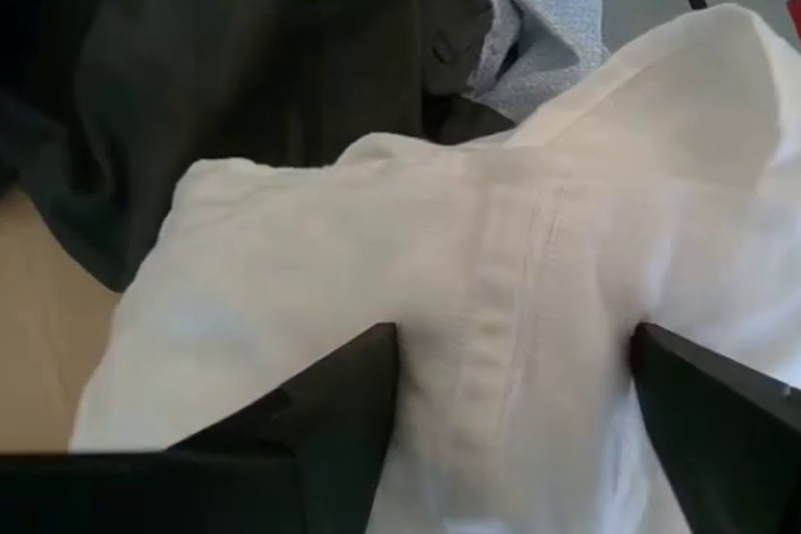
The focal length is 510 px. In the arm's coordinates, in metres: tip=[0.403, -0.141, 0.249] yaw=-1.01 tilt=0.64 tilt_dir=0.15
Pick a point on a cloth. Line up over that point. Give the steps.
Cloth: at (509, 346)
Where the gripper would land: (517, 354)
Gap right in the image ≈ -0.005 m
Gap up in the image ≈ 0.002 m
Image right, in the arm's axes = (cos(yaw), sin(yaw)) = (cos(-1.01), sin(-1.01)) = (0.532, -0.847)
Image up, in the arm's axes = (-sin(yaw), cos(yaw)) = (0.847, 0.532)
Move = gap right × image right + gap up × image up = -0.005 × (0.532, -0.847) + 0.002 × (0.847, 0.532) = (-0.001, 0.005) m
Target = tip + move = (0.403, -0.141) + (-0.001, 0.005) = (0.402, -0.136) m
Distance to move = √((-0.001)² + 0.005²) = 0.005 m
Already lined up (within 0.02 m)? 0.005 < 0.02, so yes
